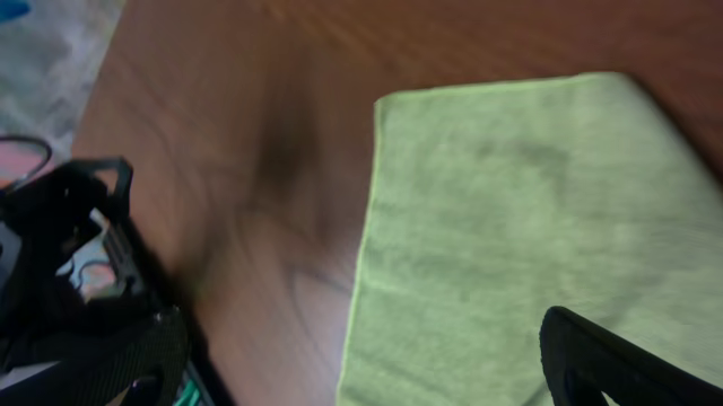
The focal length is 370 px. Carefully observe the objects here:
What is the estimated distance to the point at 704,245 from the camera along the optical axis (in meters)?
0.20

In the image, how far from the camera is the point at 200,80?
0.53m

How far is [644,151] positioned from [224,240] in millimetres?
413

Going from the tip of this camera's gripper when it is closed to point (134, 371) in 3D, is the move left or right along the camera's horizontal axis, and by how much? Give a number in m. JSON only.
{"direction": "left", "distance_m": 0.046}

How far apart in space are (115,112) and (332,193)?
56.8cm

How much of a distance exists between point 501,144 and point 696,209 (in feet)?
0.39

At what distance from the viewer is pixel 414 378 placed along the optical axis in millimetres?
286

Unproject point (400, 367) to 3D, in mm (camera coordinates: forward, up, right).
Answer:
(293, -133, 34)

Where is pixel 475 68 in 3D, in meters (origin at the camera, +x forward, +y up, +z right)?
(0.291, 0.106, 0.093)

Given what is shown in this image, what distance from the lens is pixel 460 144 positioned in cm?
29.0

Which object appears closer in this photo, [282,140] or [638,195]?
[638,195]

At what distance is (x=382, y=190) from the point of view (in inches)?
12.76

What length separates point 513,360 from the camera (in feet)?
0.81

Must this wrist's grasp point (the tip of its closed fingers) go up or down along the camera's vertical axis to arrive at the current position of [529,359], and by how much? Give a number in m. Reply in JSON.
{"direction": "down", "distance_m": 0.071}

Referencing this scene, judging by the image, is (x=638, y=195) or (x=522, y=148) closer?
(x=638, y=195)

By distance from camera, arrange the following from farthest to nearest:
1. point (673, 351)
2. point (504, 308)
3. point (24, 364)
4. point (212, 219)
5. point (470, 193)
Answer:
1. point (212, 219)
2. point (24, 364)
3. point (470, 193)
4. point (504, 308)
5. point (673, 351)

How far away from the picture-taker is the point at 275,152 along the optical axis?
1.358 feet

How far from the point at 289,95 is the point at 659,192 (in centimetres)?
34.3

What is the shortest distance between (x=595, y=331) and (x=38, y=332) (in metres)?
0.46

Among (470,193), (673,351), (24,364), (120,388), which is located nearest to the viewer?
(120,388)

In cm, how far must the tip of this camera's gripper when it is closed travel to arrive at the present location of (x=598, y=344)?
5.3

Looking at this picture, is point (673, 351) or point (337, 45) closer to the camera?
point (673, 351)

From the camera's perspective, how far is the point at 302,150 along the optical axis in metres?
0.39

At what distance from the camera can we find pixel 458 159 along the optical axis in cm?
28.8

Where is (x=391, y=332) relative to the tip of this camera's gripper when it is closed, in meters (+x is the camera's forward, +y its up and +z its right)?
(0.207, -0.073, 0.028)

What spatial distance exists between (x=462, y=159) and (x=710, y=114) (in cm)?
14.4

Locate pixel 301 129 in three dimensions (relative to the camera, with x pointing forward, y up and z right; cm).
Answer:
(39.5, 7.8, -6.1)
